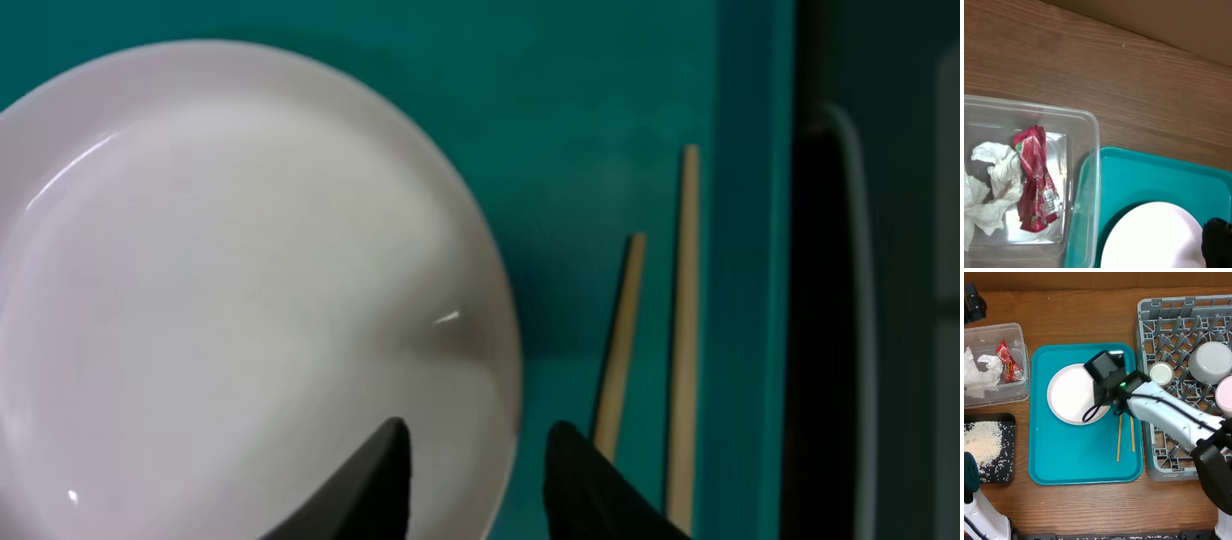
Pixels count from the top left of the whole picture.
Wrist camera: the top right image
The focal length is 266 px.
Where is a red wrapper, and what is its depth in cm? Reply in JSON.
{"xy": [1034, 179], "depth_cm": 35.1}
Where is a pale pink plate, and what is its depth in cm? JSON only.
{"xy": [1150, 244], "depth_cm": 41.4}
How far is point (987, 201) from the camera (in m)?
0.342
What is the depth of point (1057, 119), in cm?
33.4
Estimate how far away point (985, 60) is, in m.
0.396
